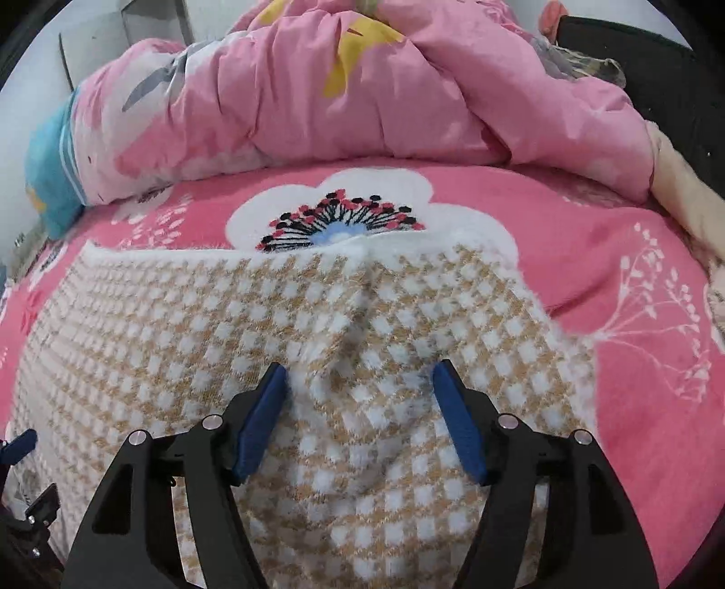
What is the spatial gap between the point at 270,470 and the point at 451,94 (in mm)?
316

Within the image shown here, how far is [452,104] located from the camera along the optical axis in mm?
215

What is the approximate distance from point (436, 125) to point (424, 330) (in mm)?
216

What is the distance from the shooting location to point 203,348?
0.118 m

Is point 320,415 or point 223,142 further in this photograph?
point 223,142

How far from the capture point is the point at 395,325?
0.129m

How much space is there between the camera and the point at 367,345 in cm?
12.2

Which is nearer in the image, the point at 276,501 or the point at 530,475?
the point at 530,475

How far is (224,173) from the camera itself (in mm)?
302

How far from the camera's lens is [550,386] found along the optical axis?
0.098 metres

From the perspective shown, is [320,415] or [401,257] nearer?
[320,415]

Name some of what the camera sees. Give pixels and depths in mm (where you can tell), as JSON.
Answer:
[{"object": "garment", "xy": [204, 340], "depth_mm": 120}, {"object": "pink flowered sheet", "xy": [612, 272]}]

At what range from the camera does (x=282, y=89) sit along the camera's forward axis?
218mm

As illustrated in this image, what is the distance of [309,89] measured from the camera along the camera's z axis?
0.699ft

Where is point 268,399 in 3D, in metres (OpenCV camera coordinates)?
(-0.032, 0.035, 0.090)

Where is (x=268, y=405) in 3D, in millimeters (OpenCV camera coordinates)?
(-31, 36, 88)

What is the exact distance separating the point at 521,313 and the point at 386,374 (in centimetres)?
7.5

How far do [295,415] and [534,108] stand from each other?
30.1 cm
